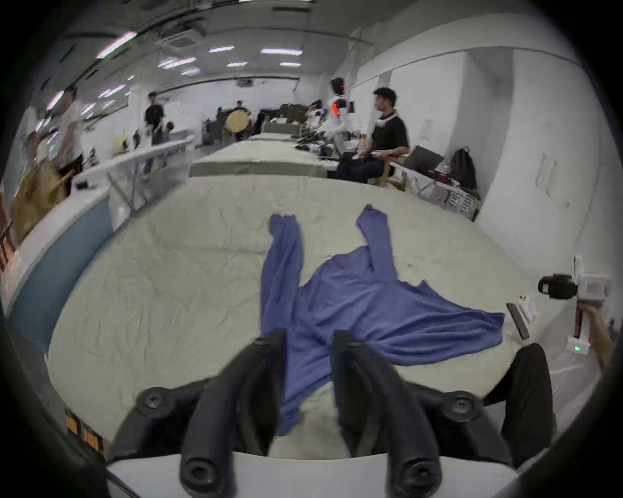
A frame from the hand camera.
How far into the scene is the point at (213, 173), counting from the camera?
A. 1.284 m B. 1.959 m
A. 1.284 m
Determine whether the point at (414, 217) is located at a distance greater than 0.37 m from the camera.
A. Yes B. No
A. Yes
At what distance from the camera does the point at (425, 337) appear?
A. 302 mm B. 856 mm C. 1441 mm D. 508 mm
A. 302 mm
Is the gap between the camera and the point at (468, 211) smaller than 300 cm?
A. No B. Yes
B. Yes
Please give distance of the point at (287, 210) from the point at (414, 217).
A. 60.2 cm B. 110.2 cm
A. 60.2 cm
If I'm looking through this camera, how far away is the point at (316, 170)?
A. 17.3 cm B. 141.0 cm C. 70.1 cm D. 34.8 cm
B. 141.0 cm
